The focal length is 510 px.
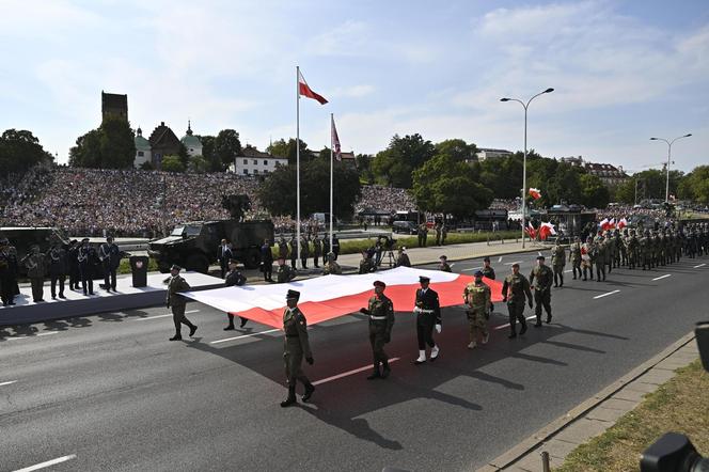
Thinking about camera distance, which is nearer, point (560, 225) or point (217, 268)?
point (217, 268)

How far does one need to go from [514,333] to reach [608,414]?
17.2 ft

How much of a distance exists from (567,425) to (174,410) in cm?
618

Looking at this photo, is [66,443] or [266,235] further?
[266,235]

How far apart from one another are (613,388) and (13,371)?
11788 mm

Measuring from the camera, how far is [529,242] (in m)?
47.3

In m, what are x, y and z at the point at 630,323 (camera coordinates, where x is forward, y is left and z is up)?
(14.56, -7.88, -2.48)

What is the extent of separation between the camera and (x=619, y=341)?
41.4 feet

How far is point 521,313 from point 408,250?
2642 cm

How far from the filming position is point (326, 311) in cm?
1138

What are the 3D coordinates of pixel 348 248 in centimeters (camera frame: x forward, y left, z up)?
(3672, 42, -88)

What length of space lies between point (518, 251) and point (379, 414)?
33791 millimetres

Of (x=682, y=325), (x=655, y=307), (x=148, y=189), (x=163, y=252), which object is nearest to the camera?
(x=682, y=325)

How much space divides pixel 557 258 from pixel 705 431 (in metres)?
14.7

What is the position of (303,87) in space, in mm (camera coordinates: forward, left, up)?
(27672, 2751, 8079)

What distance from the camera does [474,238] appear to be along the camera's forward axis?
49.2 m

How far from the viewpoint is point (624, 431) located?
6984 millimetres

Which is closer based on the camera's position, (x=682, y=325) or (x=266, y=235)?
(x=682, y=325)

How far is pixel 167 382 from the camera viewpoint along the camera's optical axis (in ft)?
32.2

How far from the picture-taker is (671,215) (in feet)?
237

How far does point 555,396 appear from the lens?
887cm

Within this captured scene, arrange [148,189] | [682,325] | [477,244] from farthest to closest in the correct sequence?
[148,189] > [477,244] > [682,325]

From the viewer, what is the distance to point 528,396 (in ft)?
29.2
